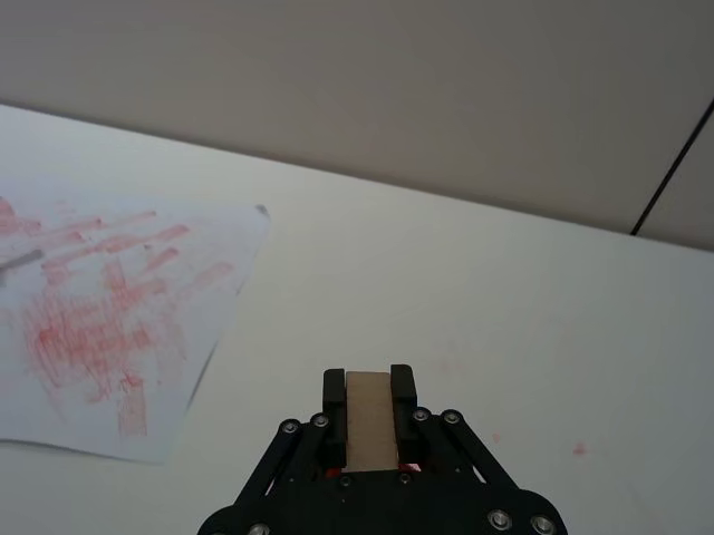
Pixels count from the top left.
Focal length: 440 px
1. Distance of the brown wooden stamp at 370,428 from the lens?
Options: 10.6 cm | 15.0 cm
15.0 cm
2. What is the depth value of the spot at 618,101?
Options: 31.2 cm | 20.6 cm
31.2 cm
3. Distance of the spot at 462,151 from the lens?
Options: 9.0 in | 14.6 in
14.6 in
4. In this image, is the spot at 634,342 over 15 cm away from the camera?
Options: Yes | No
Yes
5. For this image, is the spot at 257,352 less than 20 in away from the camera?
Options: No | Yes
Yes
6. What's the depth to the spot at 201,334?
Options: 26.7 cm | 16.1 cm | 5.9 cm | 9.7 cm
26.7 cm
